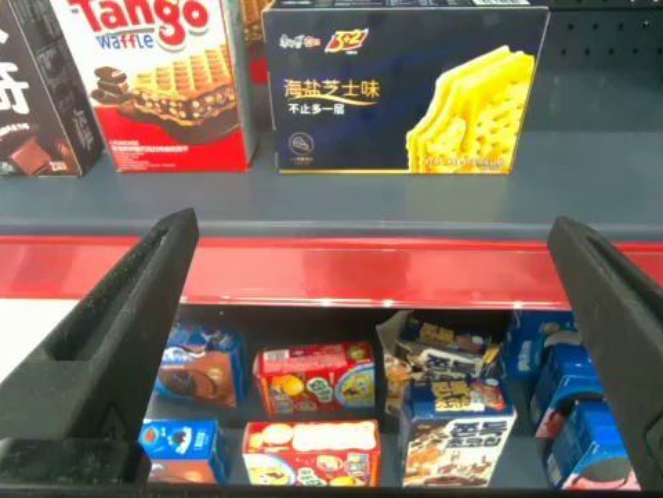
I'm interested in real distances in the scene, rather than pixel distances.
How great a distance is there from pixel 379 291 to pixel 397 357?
0.841 ft

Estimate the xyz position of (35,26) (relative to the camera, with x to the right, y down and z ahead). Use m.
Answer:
(-0.170, -0.127, 0.261)

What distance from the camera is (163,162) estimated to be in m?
0.308

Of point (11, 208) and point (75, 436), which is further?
point (11, 208)

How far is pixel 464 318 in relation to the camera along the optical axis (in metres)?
0.511

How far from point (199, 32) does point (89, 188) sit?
123 mm

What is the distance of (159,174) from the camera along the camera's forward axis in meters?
0.311

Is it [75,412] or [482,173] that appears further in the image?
[482,173]

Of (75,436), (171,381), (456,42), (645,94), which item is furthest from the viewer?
(171,381)

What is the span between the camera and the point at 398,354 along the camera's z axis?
493mm

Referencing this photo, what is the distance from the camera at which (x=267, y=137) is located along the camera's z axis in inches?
13.38

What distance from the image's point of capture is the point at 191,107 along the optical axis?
11.15 inches

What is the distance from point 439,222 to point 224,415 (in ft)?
1.425

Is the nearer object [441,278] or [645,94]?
[441,278]

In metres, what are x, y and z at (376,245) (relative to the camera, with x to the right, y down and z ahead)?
(0.024, -0.002, 0.252)

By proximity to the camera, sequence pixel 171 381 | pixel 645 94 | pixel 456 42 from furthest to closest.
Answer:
pixel 171 381 → pixel 645 94 → pixel 456 42

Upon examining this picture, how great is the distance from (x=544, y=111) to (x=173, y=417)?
1.783ft

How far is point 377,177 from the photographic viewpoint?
0.300 m

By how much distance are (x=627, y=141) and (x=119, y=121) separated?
0.360m

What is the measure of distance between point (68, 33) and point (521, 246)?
27.8 cm

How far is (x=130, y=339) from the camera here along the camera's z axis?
3.45 inches

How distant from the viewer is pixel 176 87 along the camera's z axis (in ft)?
0.905

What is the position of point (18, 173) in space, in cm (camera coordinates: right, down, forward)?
(-21.0, -5.1, 30.6)
